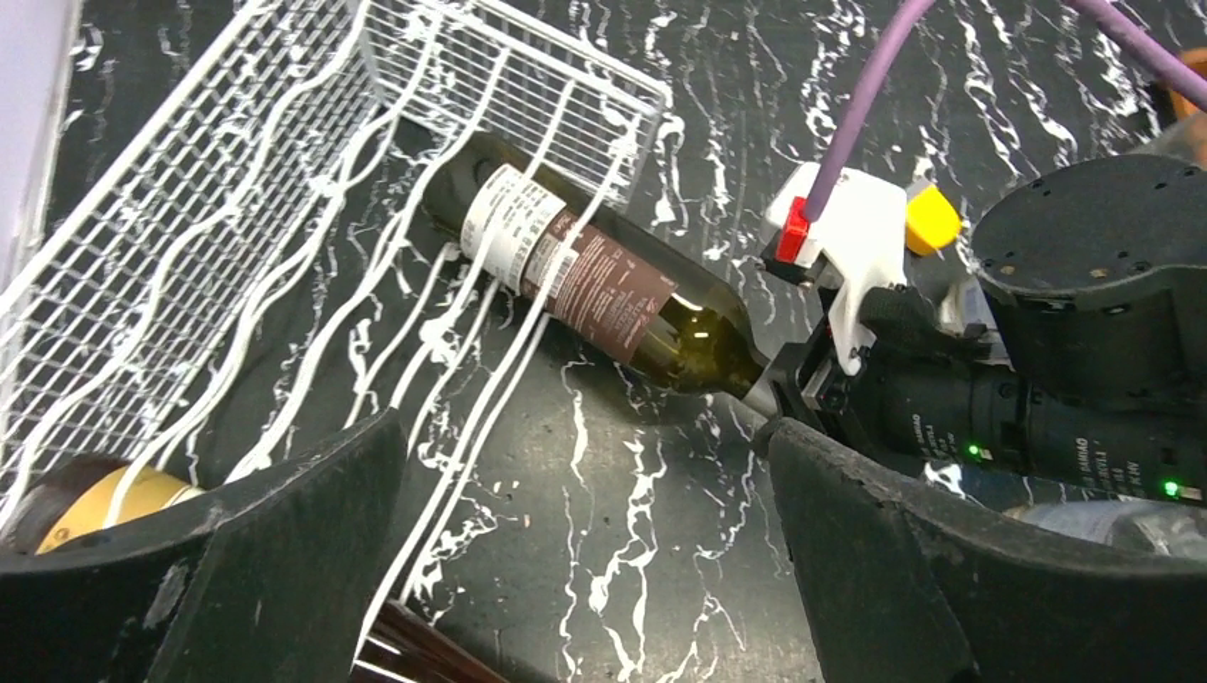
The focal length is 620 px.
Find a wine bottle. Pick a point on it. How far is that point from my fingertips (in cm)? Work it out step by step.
Where the fingertips would meet: pixel (582, 421), depth ≈ 14.9 cm
Wine bottle: pixel (651, 309), depth ≈ 32.7 cm
Ahead = object depth − fingertip depth = 32.7 − 14.9 = 17.8 cm
Right of the fingertips ≈ 3.4 cm
Down from the fingertips ≈ -3.8 cm
Total distance = √(ahead² + right² + down²) = √(17.8² + 3.4² + (-3.8)²) = 18.5 cm
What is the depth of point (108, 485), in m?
0.296
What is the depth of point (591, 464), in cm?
40.6
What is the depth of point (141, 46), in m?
0.445
